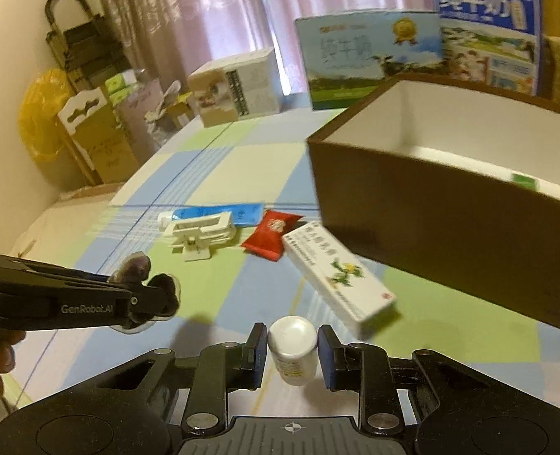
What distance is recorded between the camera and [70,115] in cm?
118.4

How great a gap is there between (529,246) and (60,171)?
6.045 feet

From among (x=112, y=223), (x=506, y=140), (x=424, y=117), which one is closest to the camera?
(x=506, y=140)

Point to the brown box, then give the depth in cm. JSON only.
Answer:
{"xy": [458, 236], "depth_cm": 20.6}

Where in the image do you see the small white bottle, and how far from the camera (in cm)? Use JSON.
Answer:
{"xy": [293, 353], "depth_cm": 12.0}

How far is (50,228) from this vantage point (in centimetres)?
119.3

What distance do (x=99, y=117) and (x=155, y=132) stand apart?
0.301m

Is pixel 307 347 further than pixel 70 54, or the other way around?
pixel 70 54

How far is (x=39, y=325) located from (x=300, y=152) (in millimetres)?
442

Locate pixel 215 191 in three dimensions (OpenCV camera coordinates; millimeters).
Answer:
(-96, -55, 455)

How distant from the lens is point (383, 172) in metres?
0.218

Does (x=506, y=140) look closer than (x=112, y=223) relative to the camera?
Yes

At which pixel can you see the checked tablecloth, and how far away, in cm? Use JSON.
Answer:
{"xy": [227, 165], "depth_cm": 50.9}

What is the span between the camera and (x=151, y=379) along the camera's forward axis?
69mm

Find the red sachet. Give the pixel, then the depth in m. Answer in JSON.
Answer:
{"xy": [271, 233], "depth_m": 0.327}

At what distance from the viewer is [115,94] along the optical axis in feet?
4.248

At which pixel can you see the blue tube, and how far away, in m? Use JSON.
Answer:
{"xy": [219, 214], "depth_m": 0.362}

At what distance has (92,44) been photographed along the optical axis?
141.4 cm

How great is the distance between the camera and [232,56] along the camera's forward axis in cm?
64.7

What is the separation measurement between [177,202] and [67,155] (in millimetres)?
1278

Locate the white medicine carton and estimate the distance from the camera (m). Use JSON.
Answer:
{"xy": [336, 280], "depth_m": 0.249}

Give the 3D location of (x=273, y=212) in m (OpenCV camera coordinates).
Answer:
(-0.007, -0.017, 0.350)

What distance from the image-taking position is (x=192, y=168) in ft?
1.752
